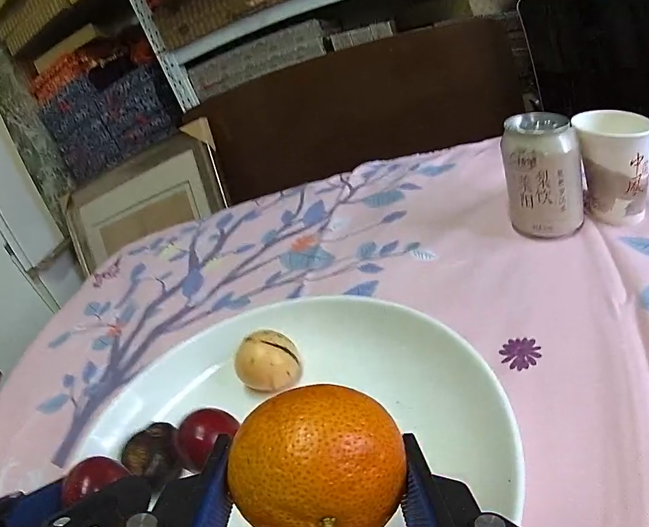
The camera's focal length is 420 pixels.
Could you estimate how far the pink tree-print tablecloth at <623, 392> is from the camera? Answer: The pink tree-print tablecloth at <623, 392> sits about 17.2 centimetres away.
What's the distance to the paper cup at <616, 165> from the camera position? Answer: Around 26.0 centimetres.
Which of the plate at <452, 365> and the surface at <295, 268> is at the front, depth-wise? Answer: Looks like the plate at <452, 365>.
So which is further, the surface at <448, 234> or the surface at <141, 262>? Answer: The farther one is the surface at <141, 262>.
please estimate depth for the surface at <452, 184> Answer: I'd estimate 42.5 centimetres.
